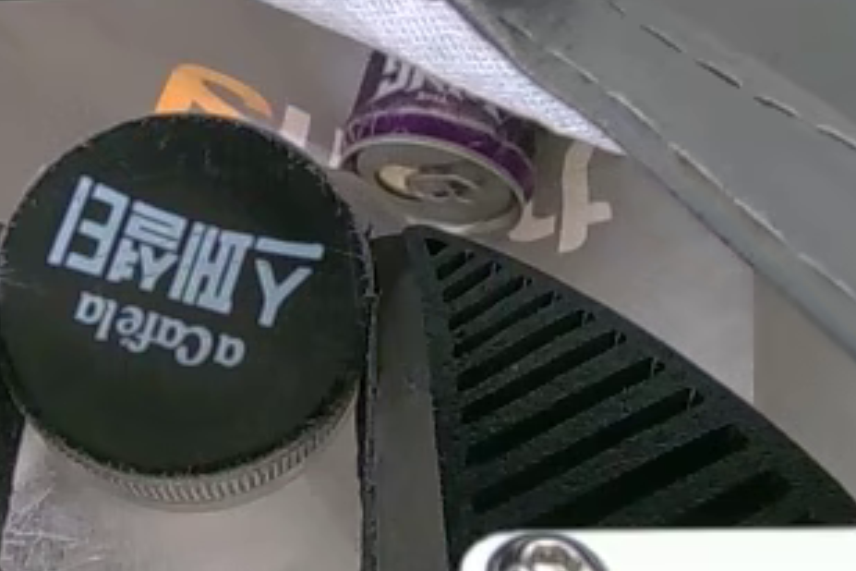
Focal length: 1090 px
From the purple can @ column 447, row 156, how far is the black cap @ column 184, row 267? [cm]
19.3
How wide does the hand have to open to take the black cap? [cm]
3.7
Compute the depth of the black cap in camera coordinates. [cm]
10.6
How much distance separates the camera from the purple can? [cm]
29.1
